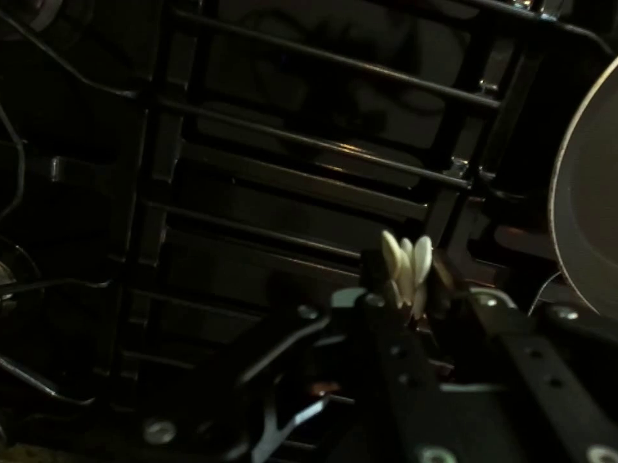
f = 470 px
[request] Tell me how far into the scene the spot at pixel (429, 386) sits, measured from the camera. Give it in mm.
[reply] 87 mm
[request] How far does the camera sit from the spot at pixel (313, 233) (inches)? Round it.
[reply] 14 in
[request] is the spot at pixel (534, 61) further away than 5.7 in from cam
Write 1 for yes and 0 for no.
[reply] 1
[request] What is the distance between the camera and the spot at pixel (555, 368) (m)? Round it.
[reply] 0.09 m
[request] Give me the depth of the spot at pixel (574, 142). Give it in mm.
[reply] 275 mm
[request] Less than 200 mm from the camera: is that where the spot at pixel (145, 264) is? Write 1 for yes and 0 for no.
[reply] 0
